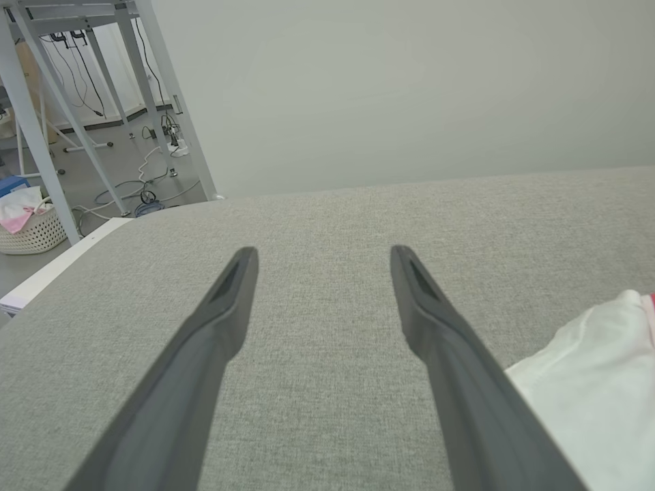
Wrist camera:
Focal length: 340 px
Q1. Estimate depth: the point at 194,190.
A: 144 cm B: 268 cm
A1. A: 144 cm

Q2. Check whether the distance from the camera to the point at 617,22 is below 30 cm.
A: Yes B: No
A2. B: No

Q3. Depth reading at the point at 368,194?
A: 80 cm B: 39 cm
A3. B: 39 cm

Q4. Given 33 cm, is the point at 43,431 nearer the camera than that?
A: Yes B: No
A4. A: Yes

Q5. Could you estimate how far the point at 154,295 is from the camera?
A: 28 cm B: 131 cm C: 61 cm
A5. A: 28 cm

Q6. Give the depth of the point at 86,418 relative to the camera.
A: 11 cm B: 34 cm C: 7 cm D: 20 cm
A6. D: 20 cm

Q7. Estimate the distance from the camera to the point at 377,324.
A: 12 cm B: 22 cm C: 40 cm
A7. B: 22 cm

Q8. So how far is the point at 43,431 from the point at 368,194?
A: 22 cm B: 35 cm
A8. B: 35 cm

